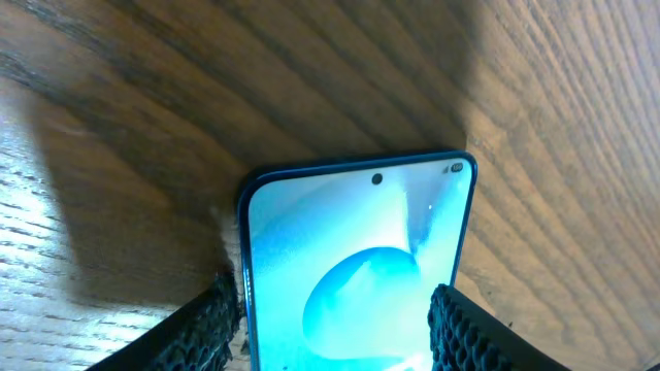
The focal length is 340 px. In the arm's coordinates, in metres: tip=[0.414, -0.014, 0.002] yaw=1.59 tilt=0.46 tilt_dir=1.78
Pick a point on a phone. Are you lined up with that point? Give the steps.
Phone: pixel (352, 226)
Where the gripper would land: (317, 287)
Gap right in the picture ≈ 0.011 m
Gap up in the picture ≈ 0.020 m
Picture right, in the arm's axes = (cos(yaw), sin(yaw)) = (cos(1.59), sin(1.59)) = (-0.019, 1.000)
Picture up, in the arm's axes = (-sin(yaw), cos(yaw)) = (-1.000, -0.019)
Move = gap right * picture right + gap up * picture up = 0.011 * (-0.019, 1.000) + 0.020 * (-1.000, -0.019) = (-0.020, 0.011) m
Goal = tip + move = (0.414, -0.014) + (-0.020, 0.011) = (0.394, -0.003) m
Length of the move = sqrt((-0.020)^2 + 0.011^2) = 0.023 m
Lined up (within 0.02 m)? 0.023 >= 0.02, so no
